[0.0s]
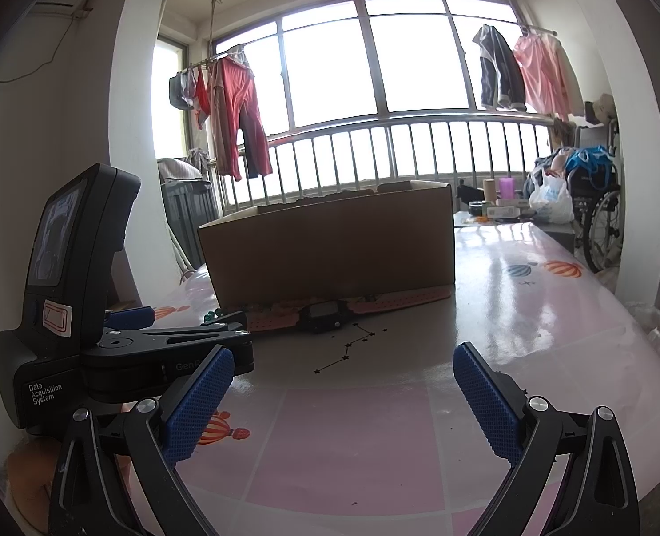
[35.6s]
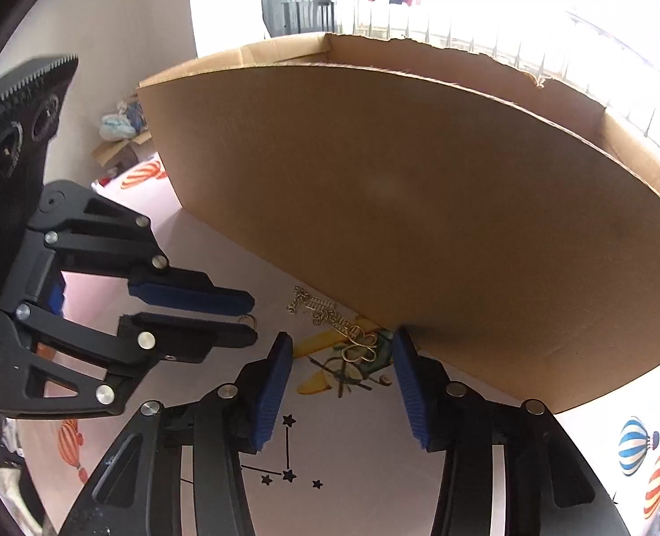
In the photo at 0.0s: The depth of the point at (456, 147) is 1.7 m.
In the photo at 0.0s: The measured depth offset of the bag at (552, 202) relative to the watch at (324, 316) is 0.4 m.
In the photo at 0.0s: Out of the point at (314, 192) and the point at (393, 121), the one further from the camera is the point at (314, 192).
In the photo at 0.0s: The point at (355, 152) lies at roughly 2.0 m from the camera.
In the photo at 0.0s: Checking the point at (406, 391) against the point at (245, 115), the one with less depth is the point at (406, 391).
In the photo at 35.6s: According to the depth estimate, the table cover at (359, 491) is 0.1 m from the camera.
